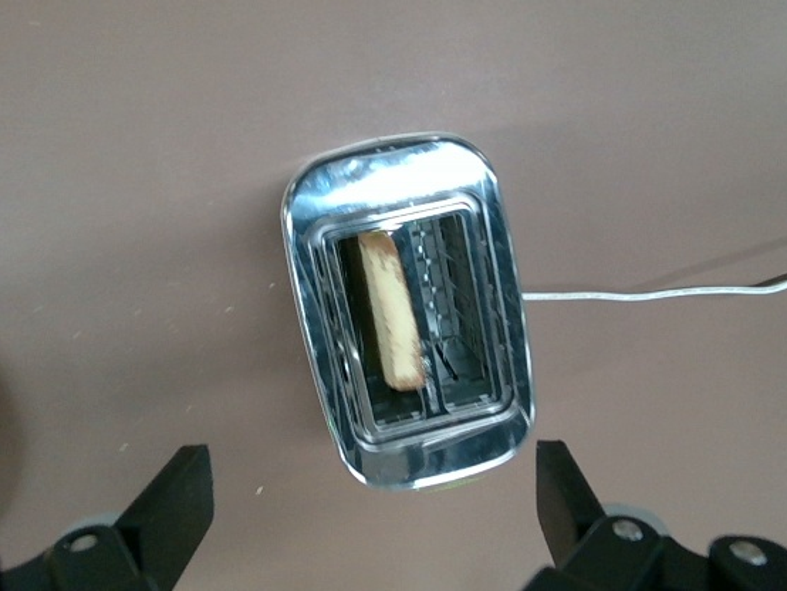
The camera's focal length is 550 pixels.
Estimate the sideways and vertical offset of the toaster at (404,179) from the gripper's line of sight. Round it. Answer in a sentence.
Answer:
Shift 1cm to the right and 8cm up.
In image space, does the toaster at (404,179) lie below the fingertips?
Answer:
No.
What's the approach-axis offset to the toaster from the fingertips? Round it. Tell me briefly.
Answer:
21cm from the fingertips.
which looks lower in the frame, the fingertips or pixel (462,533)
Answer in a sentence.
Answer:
In the frame, pixel (462,533) appears lower than the fingertips.
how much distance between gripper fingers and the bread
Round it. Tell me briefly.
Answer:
Roughly 21cm.
